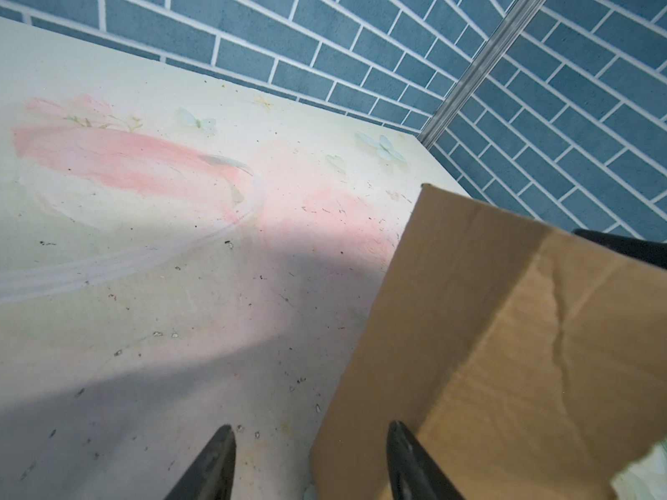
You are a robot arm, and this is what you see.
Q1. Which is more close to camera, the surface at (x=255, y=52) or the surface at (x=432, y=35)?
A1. the surface at (x=255, y=52)

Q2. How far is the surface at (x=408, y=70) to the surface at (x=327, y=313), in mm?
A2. 570 millimeters

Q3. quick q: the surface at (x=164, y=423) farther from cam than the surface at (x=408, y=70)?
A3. no

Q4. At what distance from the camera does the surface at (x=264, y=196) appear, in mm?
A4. 295 millimeters

